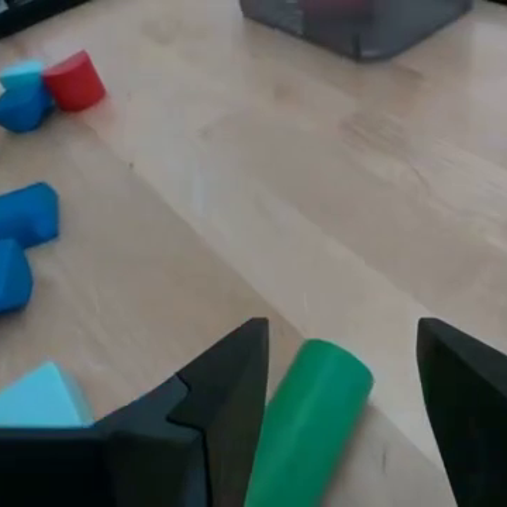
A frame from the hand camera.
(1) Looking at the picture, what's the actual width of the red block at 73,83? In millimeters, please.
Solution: Best guess: 35 millimeters.
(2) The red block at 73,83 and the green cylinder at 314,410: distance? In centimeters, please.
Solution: Around 30.4 centimeters, point to point.
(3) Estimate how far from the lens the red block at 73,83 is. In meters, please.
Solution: Looks like 0.329 meters.
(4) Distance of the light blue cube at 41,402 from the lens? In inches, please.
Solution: 6.8 inches, roughly.
